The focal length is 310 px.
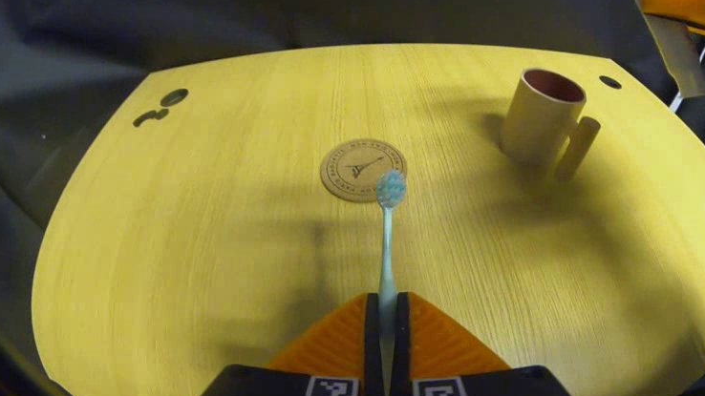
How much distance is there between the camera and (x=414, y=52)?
0.477 meters

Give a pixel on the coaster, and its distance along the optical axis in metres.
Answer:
(363,169), 0.310 metres

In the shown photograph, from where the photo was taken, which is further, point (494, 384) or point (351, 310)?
point (351, 310)

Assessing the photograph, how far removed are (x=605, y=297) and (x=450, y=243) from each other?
6.40 inches

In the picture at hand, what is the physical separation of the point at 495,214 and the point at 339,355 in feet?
0.730

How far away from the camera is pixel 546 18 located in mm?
406

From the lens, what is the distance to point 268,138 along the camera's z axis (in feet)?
1.149

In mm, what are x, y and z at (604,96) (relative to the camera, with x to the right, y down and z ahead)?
(442, -193, 377)

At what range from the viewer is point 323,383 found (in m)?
0.074

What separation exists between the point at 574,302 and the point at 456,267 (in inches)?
4.53

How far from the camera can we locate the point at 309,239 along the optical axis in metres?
0.263

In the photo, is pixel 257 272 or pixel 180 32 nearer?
pixel 257 272

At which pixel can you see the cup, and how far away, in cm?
(542,117), 24.6 cm

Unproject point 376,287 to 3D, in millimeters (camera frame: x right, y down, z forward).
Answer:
(17, 80, 231)

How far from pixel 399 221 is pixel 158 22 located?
0.545 metres

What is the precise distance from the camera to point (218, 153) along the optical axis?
0.340 metres

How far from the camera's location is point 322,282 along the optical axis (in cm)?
23.7

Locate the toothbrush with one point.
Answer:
[388, 253]

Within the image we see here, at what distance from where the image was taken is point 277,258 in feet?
0.830

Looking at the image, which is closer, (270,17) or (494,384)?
(494,384)
